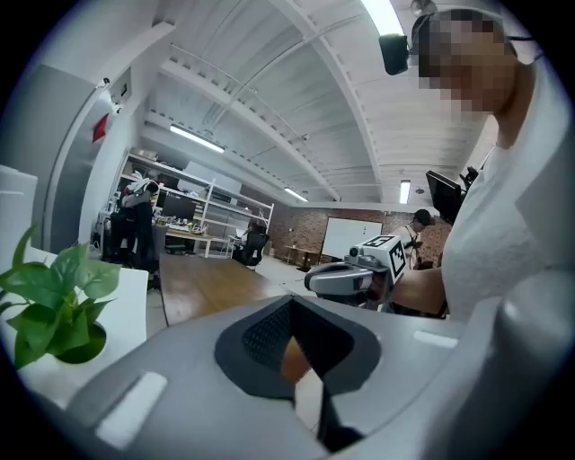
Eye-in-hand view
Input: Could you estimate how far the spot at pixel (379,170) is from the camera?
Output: The depth is 7.9 feet.
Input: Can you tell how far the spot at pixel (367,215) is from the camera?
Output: 13.1 feet from the camera.
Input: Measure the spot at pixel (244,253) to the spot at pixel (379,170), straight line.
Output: About 10.6 feet, straight-line.
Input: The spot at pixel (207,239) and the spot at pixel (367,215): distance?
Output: It's about 14.1 feet.
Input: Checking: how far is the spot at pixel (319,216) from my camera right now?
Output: Approximately 16.3 feet.
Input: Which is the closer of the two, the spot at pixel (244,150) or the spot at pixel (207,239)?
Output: The spot at pixel (207,239) is nearer the lens.
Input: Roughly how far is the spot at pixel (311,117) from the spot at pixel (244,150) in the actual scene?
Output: About 6.6 feet, straight-line.
